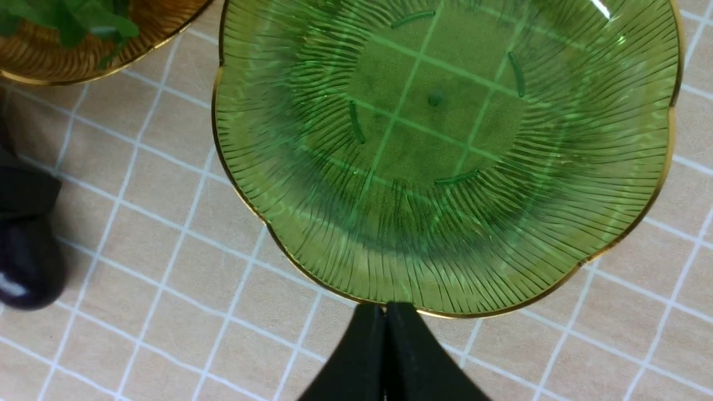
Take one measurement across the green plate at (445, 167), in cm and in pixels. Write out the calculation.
Real size: about 24.0 cm
Opposite edges: (219, 159), (671, 159)
Apparent size = 671 - 219 = 452 px
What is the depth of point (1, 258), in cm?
29.2
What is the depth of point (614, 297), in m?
0.305
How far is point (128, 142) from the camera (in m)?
0.328
